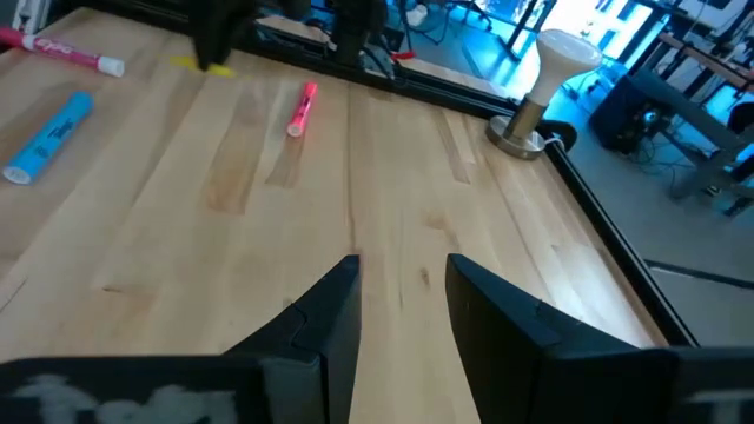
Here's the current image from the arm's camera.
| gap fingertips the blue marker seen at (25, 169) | 13 inches |
